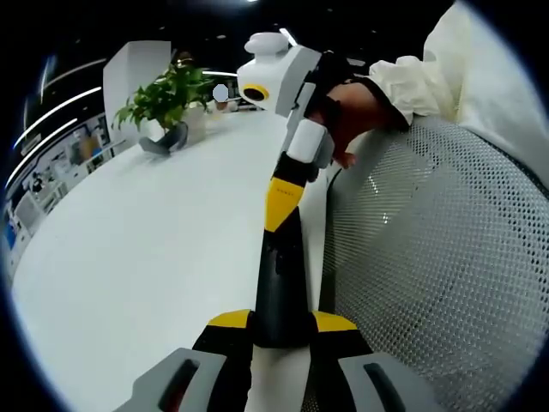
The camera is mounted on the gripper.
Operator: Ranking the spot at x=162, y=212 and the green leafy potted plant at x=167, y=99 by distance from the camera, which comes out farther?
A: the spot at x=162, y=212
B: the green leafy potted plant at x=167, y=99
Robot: B
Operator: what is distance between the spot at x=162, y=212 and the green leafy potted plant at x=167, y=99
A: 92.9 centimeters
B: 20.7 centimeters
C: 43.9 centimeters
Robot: C
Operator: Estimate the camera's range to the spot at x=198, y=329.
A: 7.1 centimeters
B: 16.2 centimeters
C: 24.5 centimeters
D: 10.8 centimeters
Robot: D
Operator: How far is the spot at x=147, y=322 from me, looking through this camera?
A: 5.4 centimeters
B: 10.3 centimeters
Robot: B
